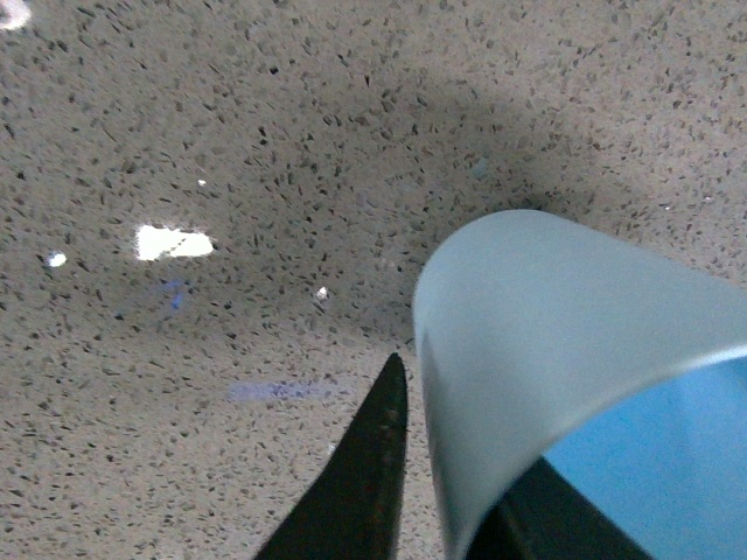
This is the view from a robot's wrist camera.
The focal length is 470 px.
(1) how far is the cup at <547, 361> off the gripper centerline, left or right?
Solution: It comes to 1.7 cm right.
